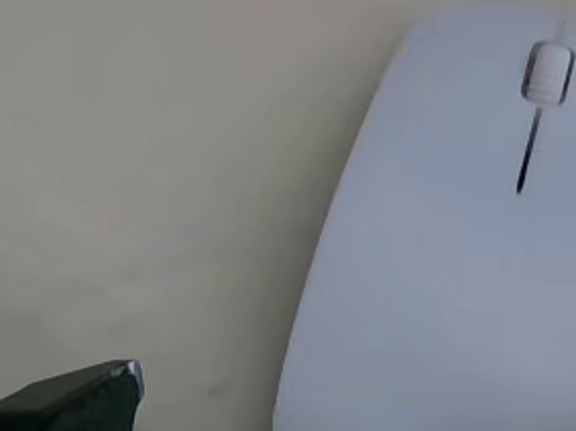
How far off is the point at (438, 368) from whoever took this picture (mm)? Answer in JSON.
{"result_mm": 104}

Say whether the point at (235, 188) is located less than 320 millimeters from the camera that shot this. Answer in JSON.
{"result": true}

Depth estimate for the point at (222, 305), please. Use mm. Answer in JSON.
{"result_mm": 130}

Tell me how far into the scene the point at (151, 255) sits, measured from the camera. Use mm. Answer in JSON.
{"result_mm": 137}

